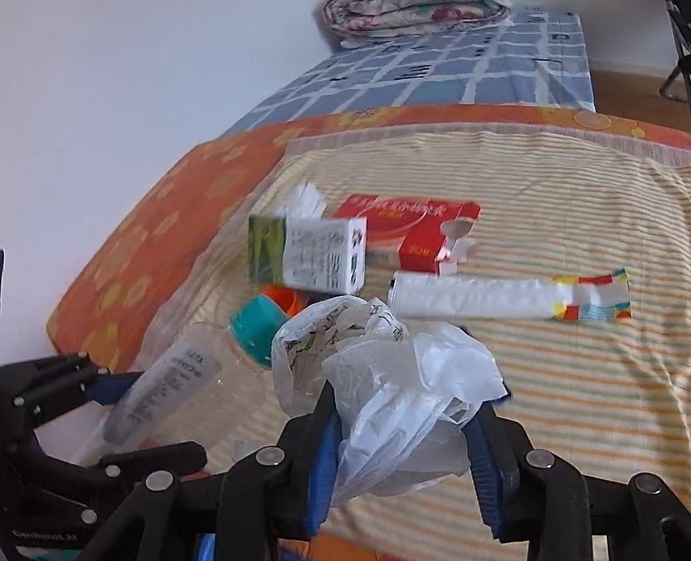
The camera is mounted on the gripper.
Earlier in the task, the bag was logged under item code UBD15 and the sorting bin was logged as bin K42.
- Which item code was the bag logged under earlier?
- UBD15
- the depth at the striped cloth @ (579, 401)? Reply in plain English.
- The distance between the lens and the striped cloth @ (579, 401) is 8.3 inches.
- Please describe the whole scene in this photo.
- Black gripper jaws with blue inner pads are around a crumpled, whitish plastic bag. Behind it, a red box, a green and white box, a white tube and a clear bottle lie on a cloth-covered surface with an orange border. Further back there is a blue patterned cover with folded floral bedding on top, next to a pale wall.
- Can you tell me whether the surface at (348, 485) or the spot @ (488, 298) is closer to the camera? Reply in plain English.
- From the camera's viewpoint, the closer of the surface at (348, 485) and the spot @ (488, 298) is the surface at (348, 485).
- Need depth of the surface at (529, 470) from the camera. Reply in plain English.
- The surface at (529, 470) sits 2.7 inches from the camera.
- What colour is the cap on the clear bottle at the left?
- Teal green
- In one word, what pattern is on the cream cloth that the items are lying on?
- Stripes
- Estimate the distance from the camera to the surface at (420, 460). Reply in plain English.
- The surface at (420, 460) lies at roughly 4.0 inches from the camera.
